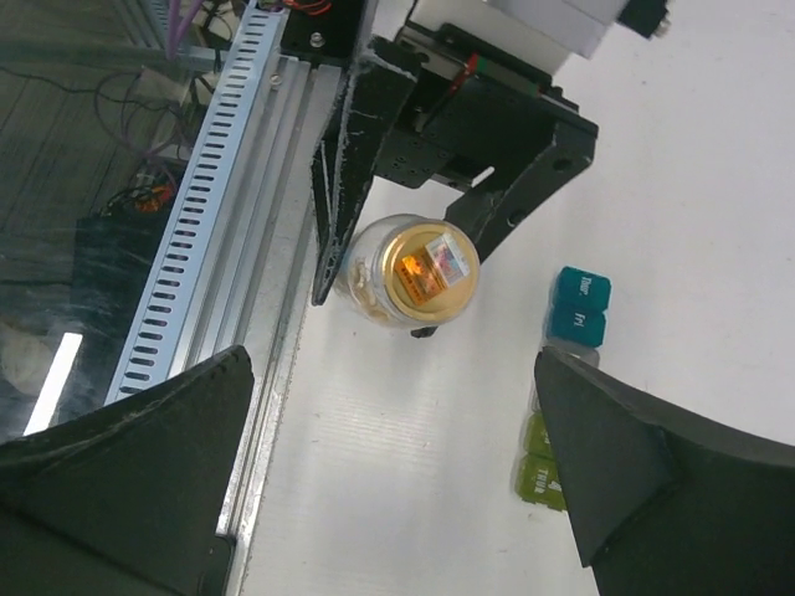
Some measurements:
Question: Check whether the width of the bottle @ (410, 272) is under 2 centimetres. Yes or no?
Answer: No.

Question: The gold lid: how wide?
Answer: ~3.6 centimetres.

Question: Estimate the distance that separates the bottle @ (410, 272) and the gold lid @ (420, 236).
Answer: ~1.4 centimetres.

